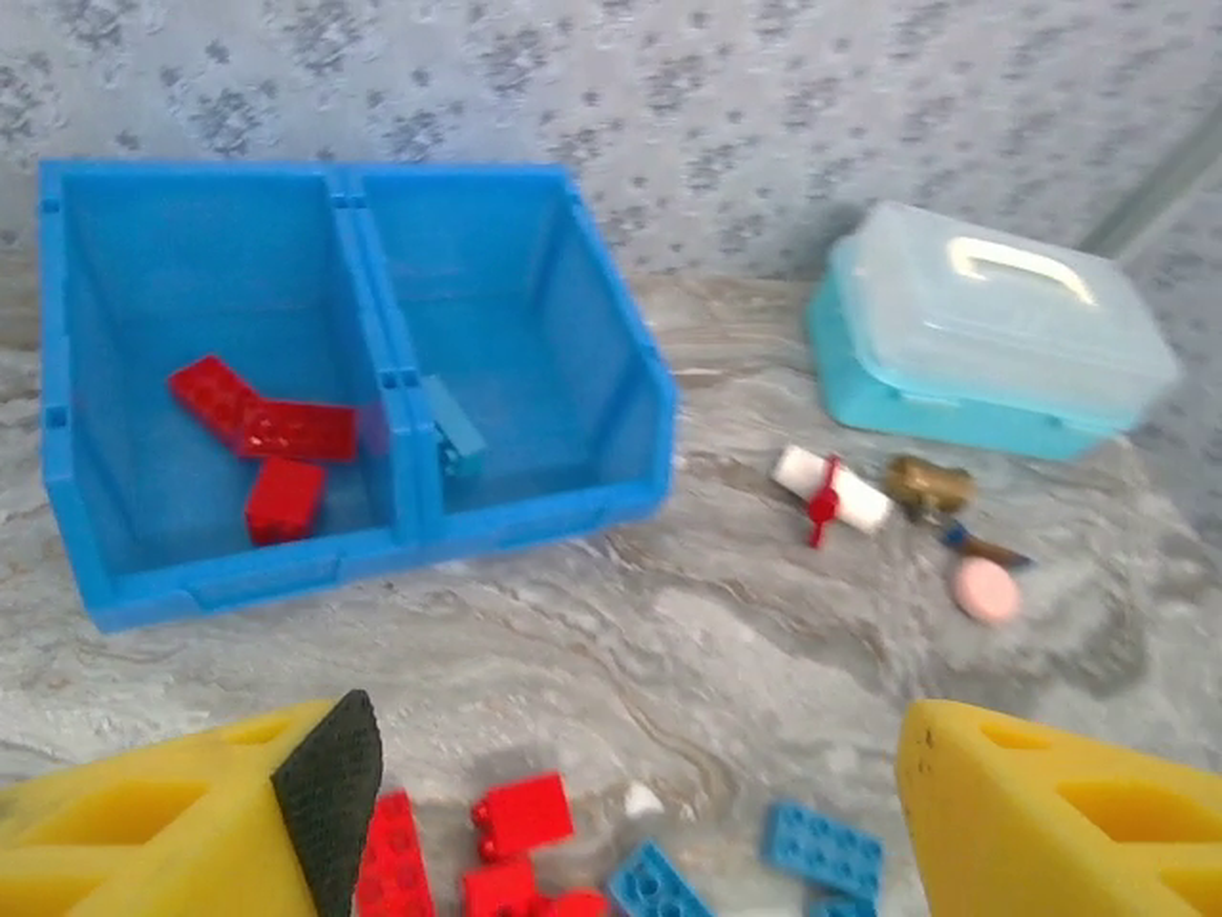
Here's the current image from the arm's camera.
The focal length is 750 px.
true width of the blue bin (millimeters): 306
